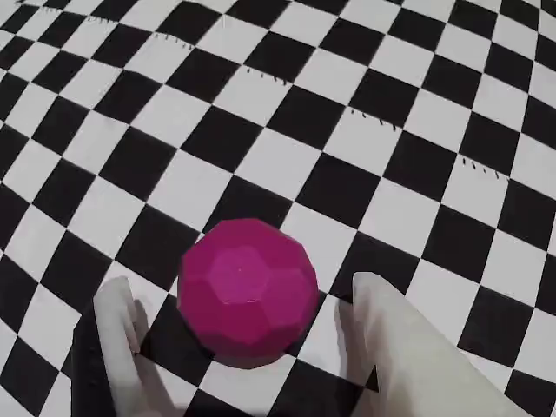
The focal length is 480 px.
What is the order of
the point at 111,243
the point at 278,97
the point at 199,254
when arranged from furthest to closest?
the point at 278,97
the point at 111,243
the point at 199,254

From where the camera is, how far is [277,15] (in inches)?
6.70

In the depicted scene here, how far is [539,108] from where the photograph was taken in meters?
0.158

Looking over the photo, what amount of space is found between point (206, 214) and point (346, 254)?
4.2cm

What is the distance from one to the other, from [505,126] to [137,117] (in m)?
0.126

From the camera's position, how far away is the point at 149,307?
0.408 ft

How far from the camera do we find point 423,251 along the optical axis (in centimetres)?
13.4

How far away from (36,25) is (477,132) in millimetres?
195

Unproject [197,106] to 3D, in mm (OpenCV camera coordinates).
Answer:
(-38, -33, 151)

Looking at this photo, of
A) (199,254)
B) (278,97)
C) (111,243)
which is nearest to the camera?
(199,254)

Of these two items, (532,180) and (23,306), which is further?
(532,180)

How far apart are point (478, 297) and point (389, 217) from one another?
0.117ft

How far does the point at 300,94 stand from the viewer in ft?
0.508

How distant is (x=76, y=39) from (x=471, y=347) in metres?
0.185

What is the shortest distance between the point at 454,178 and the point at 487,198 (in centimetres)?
1.3

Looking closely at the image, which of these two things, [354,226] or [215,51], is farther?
[215,51]

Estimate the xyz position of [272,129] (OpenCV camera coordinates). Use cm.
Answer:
(-1.3, -2.4, 14.8)

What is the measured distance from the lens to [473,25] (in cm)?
17.4

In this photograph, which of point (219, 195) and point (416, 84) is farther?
point (416, 84)

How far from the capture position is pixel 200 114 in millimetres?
150

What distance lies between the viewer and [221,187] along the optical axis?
0.139 metres

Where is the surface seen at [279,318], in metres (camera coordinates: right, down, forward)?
(-0.007, 0.024, 0.099)

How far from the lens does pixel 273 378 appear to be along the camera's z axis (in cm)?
11.8
